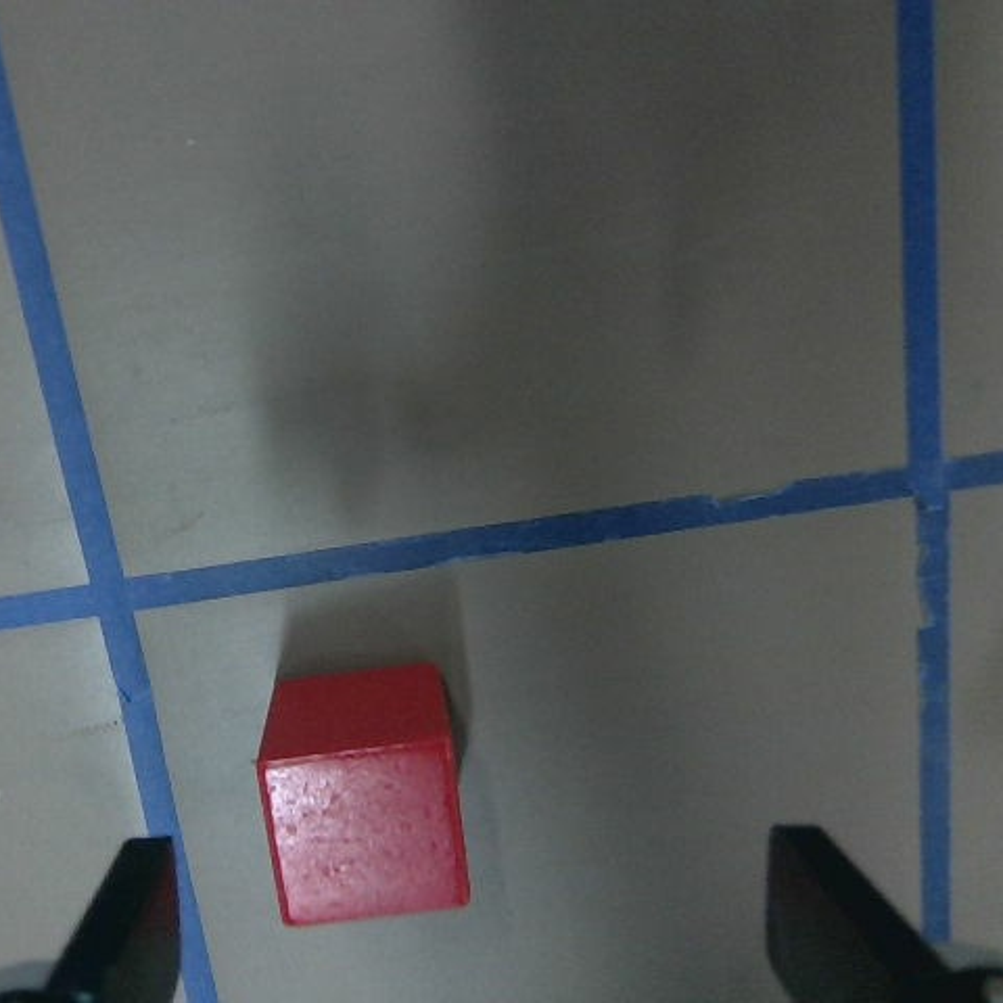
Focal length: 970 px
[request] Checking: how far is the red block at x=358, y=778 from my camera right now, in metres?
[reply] 0.223 metres, roughly.
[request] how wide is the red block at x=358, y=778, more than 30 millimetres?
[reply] Yes
